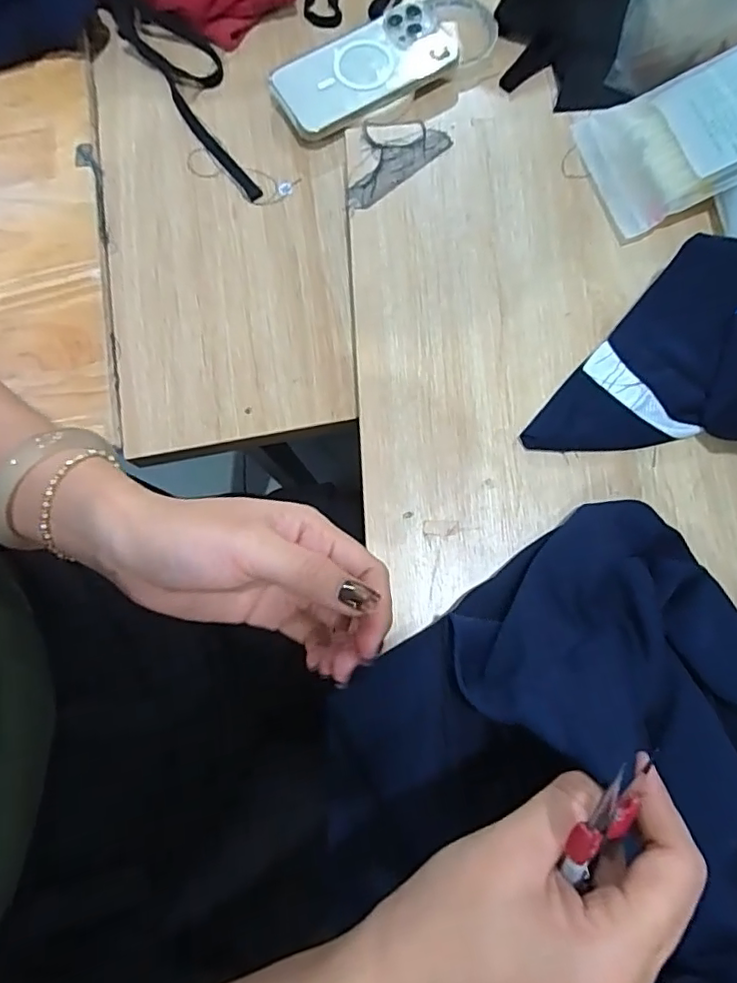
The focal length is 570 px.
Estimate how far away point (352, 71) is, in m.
0.506
